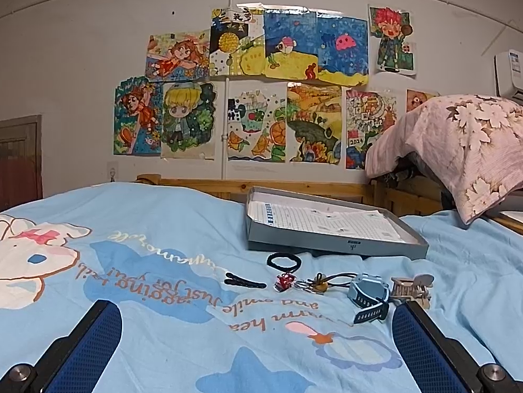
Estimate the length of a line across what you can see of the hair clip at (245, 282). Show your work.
Actual span ~ 5.7 cm
Edges: (225, 277), (264, 288)
Span in pixels = sqrt((264 - 225)**2 + (288 - 277)**2) = 41 px
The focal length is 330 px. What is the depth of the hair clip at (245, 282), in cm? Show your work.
Distance from the camera = focal length * actual span / span in pixels = 330 * 5.7 / 41 = 45.9 cm
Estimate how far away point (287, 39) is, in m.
1.349
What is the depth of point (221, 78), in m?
1.384
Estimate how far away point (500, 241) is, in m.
0.512
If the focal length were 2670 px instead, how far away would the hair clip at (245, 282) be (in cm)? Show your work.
Distance from the camera = focal length * actual span / span in pixels = 2670 * 5.7 / 41 = 371.2 cm
